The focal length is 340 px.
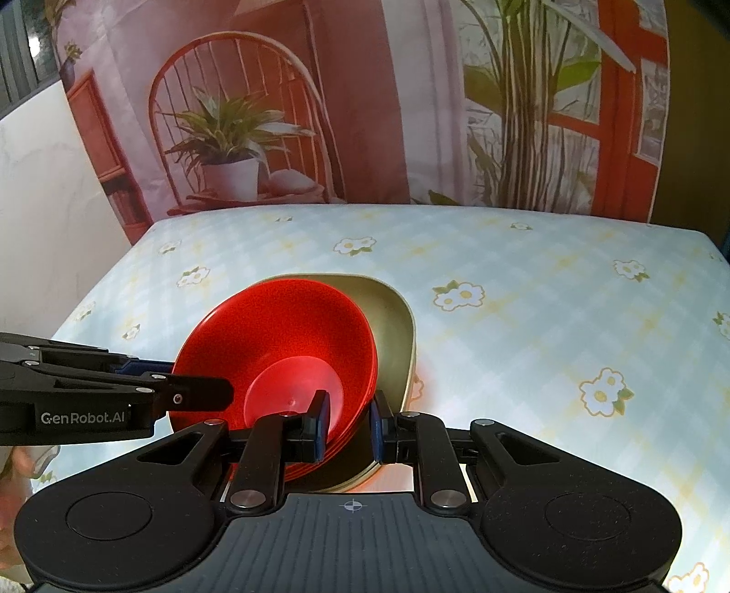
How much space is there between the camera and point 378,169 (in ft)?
1.63

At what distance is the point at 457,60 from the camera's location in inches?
13.00

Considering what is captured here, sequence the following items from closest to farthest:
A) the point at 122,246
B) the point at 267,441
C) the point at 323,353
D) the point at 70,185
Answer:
1. the point at 267,441
2. the point at 323,353
3. the point at 70,185
4. the point at 122,246

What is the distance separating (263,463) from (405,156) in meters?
0.49

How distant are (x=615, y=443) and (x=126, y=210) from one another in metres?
1.07

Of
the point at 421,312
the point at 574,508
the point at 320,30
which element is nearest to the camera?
the point at 574,508

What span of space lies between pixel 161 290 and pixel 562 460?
443mm

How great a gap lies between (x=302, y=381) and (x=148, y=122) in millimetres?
697

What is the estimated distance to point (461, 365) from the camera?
0.773ft

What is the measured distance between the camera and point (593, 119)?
30.2cm

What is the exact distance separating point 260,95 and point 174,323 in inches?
15.19

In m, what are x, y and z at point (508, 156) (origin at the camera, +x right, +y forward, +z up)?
(0.221, 0.400, 0.227)

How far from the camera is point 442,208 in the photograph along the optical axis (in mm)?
422

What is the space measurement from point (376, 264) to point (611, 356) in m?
0.24

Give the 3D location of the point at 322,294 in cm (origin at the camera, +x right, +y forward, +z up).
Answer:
(-1.4, 18.1, 1.3)

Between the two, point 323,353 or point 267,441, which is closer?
point 267,441

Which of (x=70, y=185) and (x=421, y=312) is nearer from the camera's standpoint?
(x=421, y=312)

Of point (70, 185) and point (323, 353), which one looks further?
point (70, 185)

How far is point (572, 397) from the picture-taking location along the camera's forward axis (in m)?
0.20

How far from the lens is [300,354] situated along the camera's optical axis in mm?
202

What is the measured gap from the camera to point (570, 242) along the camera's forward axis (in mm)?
320

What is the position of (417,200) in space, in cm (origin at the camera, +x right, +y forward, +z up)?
(10.7, 51.1, 18.9)

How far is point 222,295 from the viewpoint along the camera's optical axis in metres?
0.35
